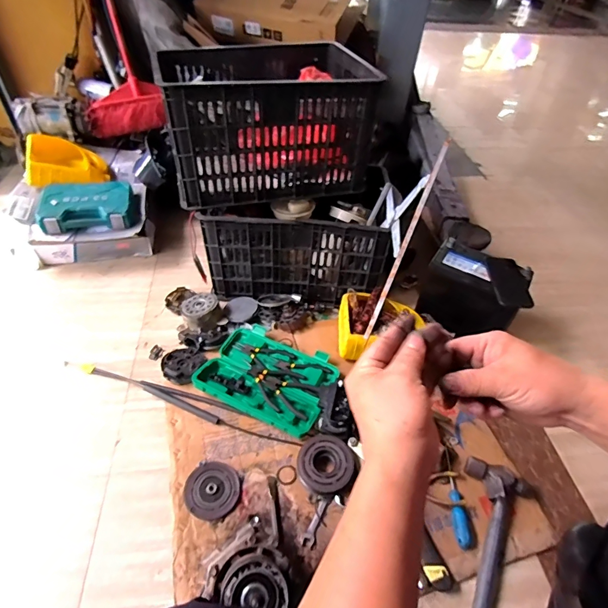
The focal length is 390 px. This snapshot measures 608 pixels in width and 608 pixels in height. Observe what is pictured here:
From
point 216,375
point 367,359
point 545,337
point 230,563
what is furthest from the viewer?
point 545,337

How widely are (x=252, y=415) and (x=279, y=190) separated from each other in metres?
0.558

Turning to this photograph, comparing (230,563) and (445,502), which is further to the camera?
(445,502)

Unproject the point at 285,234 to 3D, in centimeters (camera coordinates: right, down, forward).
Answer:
(-4.6, -17.7, 99.9)

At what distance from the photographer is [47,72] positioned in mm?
1782

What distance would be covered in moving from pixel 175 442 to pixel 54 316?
1.871 ft

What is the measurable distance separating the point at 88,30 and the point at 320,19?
32.74 inches

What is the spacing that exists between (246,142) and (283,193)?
0.514ft

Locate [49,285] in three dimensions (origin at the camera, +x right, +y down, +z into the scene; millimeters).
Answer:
(-777, -57, 1201)

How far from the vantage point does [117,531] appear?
725 millimetres

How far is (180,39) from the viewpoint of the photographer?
5.004 ft

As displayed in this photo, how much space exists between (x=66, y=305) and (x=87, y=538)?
660mm

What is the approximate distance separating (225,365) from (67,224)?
2.154ft

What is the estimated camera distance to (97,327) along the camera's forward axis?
108.6cm

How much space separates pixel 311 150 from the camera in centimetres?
96.1

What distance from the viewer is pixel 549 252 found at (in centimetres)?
136.0

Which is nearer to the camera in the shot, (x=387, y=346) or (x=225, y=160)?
(x=387, y=346)

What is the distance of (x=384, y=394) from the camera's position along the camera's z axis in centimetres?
30.5

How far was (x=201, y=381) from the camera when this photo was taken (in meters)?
0.897

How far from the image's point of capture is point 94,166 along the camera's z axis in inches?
52.32

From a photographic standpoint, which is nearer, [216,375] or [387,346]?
[387,346]

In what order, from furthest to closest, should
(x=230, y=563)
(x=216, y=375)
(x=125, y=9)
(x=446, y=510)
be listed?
(x=125, y=9)
(x=216, y=375)
(x=446, y=510)
(x=230, y=563)

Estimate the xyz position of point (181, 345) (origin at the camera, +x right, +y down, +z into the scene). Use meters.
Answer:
(-0.317, 0.106, 1.018)
